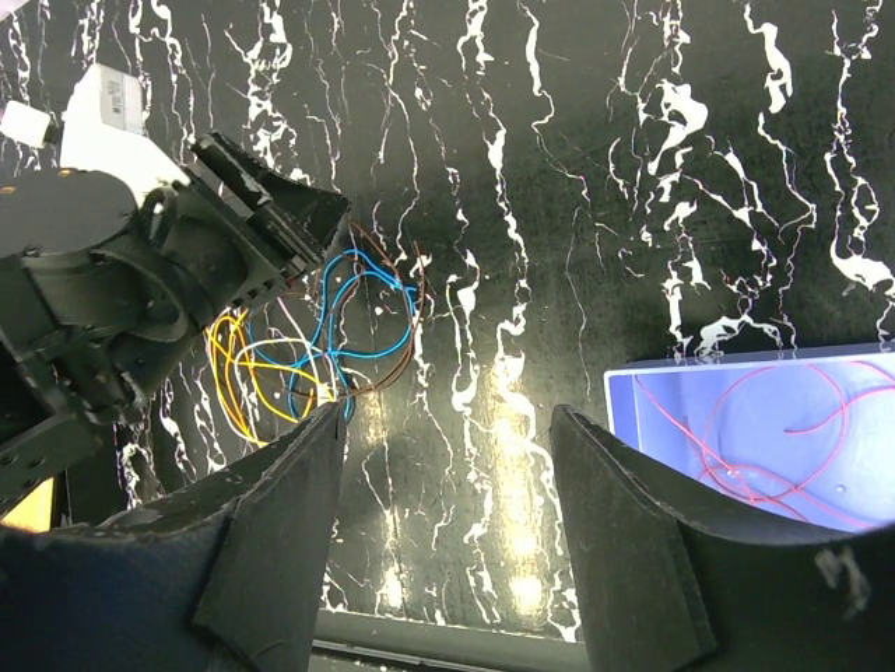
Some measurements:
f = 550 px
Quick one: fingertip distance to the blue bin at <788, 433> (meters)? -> 0.263 meters
